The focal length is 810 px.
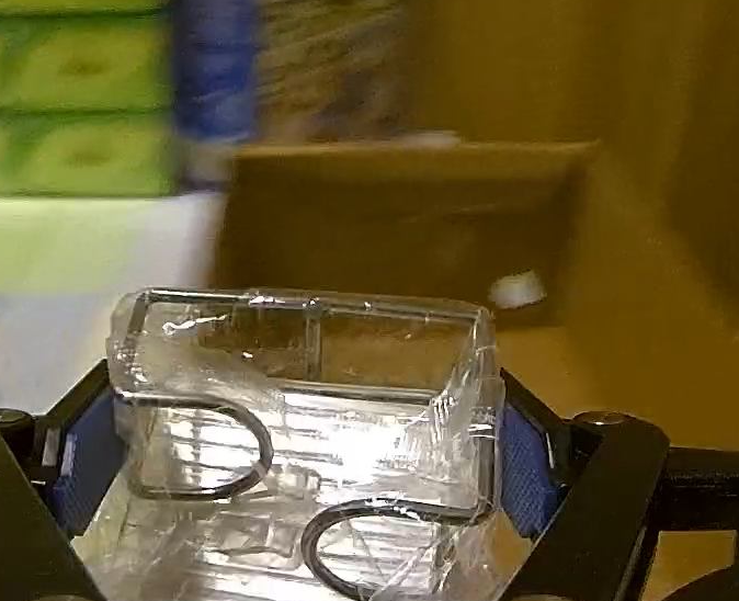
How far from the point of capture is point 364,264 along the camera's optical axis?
0.486m

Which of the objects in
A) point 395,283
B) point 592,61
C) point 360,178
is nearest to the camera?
point 360,178

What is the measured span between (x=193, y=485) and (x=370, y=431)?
0.028 metres

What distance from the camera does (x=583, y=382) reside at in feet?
1.583

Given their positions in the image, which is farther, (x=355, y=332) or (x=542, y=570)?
(x=355, y=332)

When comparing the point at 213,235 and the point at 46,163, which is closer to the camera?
the point at 213,235

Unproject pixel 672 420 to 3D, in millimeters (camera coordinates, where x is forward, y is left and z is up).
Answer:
(361, -140, -58)

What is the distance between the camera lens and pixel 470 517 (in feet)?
0.386

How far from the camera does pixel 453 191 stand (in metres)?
0.462

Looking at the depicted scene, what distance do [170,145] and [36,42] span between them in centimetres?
13.7

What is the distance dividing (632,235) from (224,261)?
0.207 m

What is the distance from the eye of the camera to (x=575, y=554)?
72 millimetres

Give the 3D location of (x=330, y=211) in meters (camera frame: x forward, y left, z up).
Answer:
(0.464, 0.022, 0.050)

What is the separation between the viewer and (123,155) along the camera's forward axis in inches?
25.06

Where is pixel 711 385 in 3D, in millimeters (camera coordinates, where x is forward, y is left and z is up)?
(324, -143, -39)

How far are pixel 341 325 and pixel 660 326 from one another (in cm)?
27.8

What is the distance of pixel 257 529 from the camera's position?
11.8cm

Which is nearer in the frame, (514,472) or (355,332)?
(514,472)

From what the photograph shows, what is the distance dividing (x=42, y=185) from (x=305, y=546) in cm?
60.6

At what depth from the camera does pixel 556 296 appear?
51.5 cm

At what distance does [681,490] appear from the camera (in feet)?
0.296

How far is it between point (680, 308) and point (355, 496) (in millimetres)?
272

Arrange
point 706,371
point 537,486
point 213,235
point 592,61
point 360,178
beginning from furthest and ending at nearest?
point 592,61, point 360,178, point 213,235, point 706,371, point 537,486
